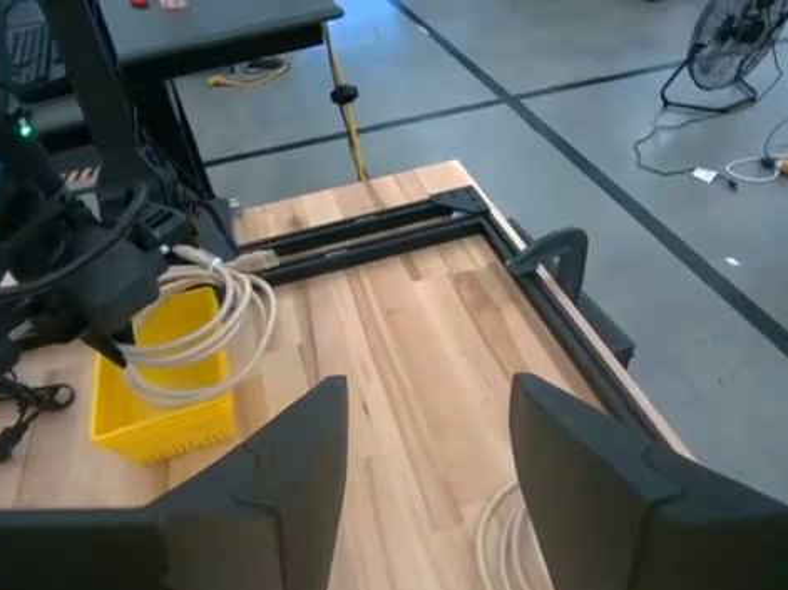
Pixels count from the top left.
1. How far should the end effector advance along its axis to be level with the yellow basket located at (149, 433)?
around 28.5 cm
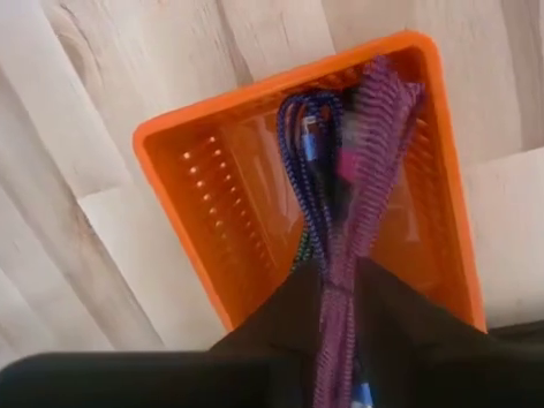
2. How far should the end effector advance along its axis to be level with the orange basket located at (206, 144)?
around 8.7 cm
